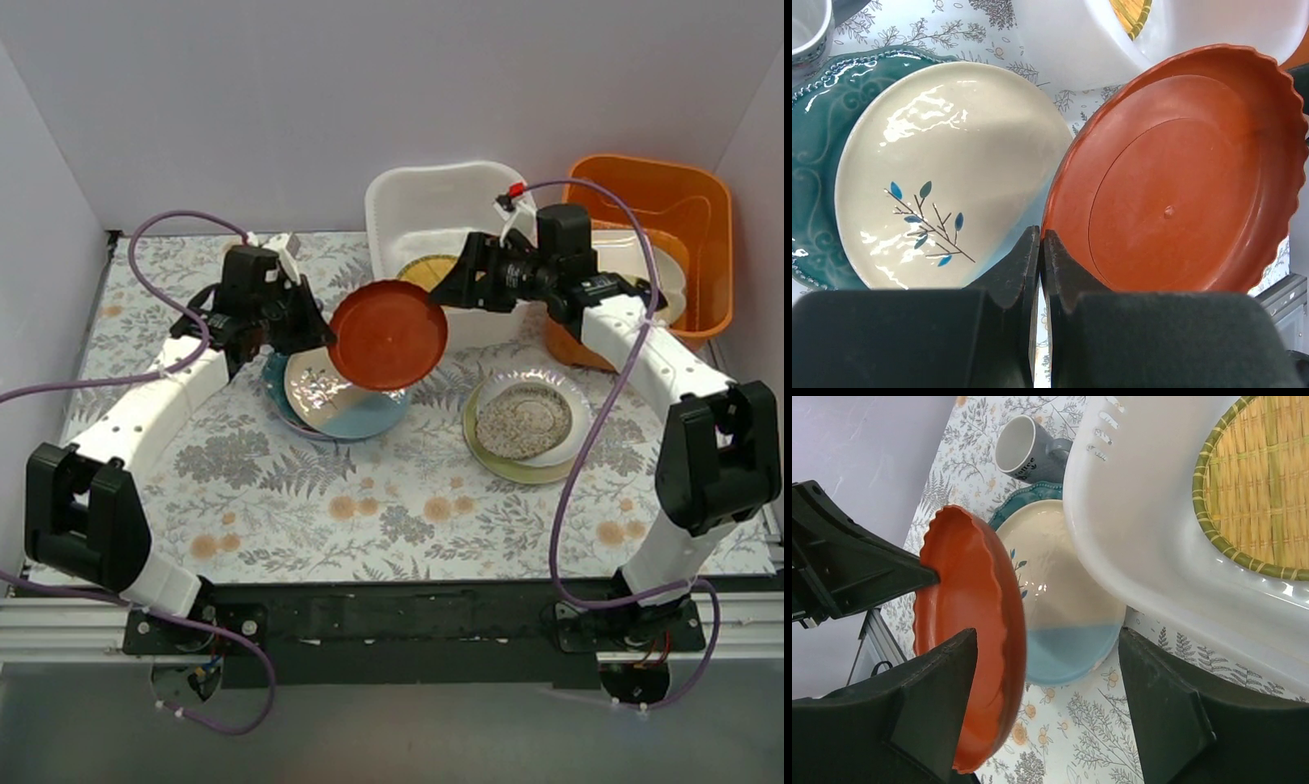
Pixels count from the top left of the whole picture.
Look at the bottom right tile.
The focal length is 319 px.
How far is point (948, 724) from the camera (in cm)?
10.6
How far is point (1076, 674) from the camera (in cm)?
33.1
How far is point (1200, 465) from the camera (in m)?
0.288
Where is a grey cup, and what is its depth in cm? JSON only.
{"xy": [1023, 444], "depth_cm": 37.5}
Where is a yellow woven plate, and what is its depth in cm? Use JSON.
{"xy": [1268, 486], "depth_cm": 26.0}
